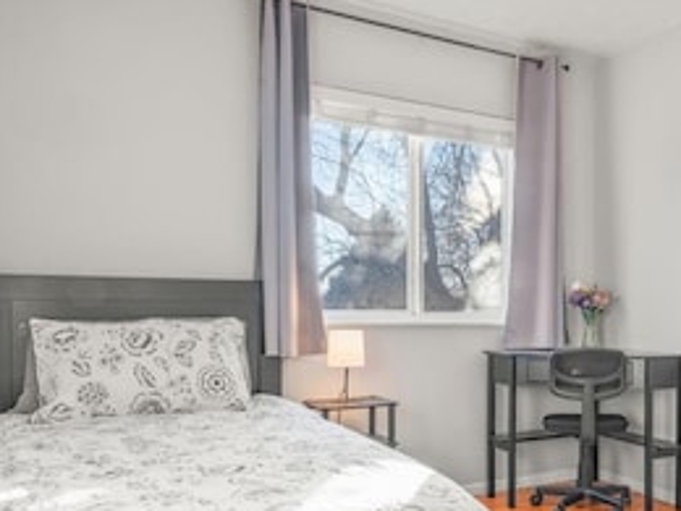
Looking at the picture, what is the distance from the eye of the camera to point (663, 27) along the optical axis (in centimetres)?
371

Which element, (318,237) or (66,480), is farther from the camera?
(318,237)

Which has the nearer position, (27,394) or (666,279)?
(27,394)

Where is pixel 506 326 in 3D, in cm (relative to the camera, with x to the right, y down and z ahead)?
(95, 40, 402)

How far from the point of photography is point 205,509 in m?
1.47

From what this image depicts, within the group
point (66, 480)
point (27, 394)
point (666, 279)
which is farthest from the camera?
point (666, 279)

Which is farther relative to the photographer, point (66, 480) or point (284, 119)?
point (284, 119)

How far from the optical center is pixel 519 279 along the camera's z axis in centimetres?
402

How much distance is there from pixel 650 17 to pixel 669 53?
0.77ft

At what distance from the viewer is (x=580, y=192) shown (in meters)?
4.28

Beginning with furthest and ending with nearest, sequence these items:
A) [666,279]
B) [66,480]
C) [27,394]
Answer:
[666,279]
[27,394]
[66,480]

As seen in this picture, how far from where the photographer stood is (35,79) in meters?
3.45

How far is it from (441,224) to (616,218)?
1.06 metres

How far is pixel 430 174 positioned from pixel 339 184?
525 mm

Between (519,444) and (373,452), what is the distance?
7.35 feet

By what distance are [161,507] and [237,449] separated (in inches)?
22.7

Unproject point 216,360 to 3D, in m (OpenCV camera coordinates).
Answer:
(-0.45, 0.43, 3.11)

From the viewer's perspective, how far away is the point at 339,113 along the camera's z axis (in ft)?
12.6

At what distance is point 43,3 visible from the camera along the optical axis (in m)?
3.49

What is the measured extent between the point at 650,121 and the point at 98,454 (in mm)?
3173

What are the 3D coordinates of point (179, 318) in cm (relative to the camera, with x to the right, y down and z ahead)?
(-65, 28, 344)

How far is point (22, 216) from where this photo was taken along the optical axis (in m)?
3.42

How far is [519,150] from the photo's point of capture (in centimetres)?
409
